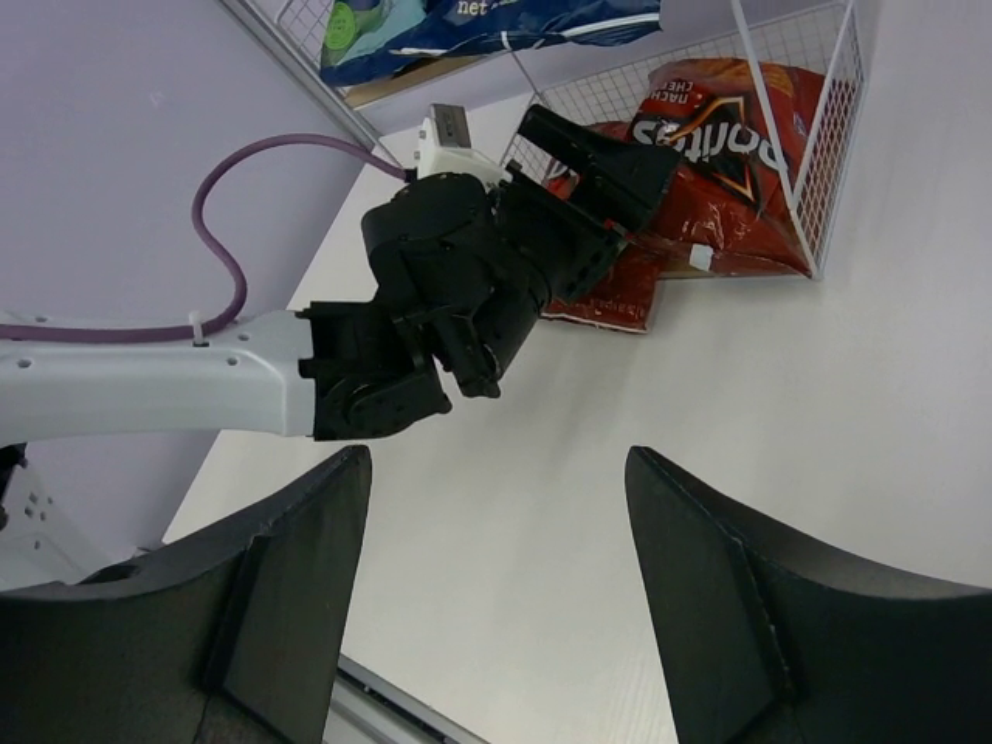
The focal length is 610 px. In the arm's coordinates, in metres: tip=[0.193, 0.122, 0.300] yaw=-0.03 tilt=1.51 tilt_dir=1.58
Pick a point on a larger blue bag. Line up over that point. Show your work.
Larger blue bag: at (374, 37)
Spot straight below the gripper: (781, 656)
Gap right in the image ≈ -0.094 m
Gap up in the image ≈ 0.335 m
Image right, in the arm's axes = (cos(yaw), sin(yaw)) = (cos(-0.03), sin(-0.03)) = (1.000, -0.030)
Image up, in the arm's axes = (-sin(yaw), cos(yaw)) = (0.030, 1.000)
Move = gap right * image right + gap up * image up = -0.094 * (1.000, -0.030) + 0.335 * (0.030, 1.000) = (-0.084, 0.338) m
Target = tip + move = (0.193, 0.122) + (-0.084, 0.338) = (0.109, 0.460) m
Length of the move = sqrt((-0.084)^2 + 0.338^2) = 0.348 m
Lined up before moving (within 0.02 m)? 0.348 >= 0.02, so no
